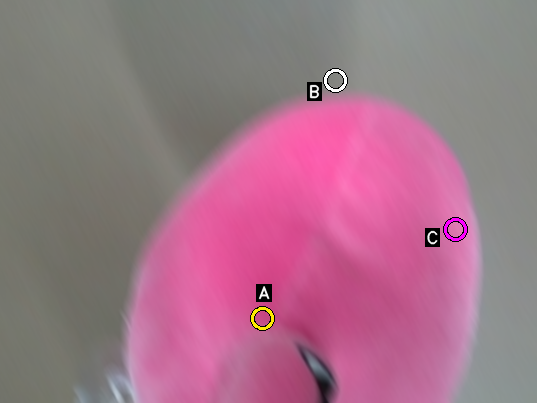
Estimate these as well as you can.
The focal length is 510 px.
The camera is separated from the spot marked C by 20 cm.
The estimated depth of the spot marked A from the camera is 17 cm.
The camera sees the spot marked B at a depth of 37 cm.
